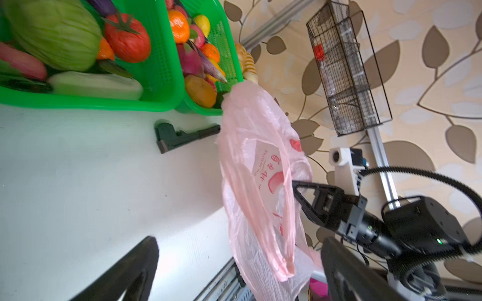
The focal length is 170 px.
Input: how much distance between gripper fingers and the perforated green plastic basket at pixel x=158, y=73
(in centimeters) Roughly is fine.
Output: 37 cm
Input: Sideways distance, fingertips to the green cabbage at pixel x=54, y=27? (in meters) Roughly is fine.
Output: 0.23 m left
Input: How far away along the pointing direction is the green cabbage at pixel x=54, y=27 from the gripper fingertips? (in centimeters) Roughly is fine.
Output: 19 cm
